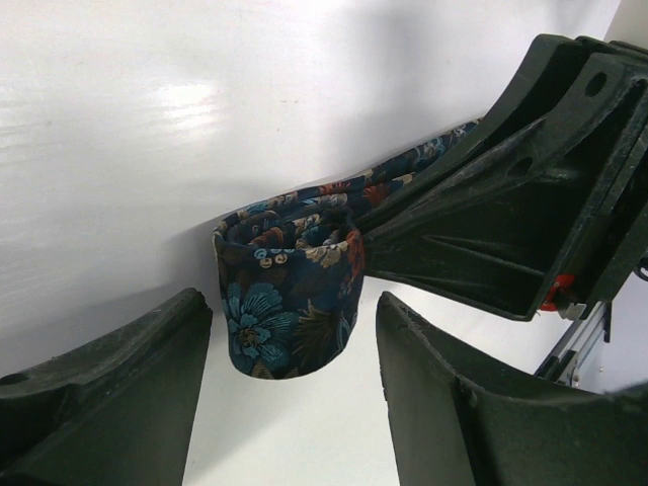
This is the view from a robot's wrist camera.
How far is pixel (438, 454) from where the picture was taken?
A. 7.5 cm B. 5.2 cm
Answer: A
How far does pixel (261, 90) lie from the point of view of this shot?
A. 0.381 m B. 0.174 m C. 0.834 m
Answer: B
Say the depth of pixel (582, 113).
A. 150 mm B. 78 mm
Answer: A
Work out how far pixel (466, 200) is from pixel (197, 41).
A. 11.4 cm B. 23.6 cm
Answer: A
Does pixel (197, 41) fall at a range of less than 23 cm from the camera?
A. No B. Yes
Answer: B
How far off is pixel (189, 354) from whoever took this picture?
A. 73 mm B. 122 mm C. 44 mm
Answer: B
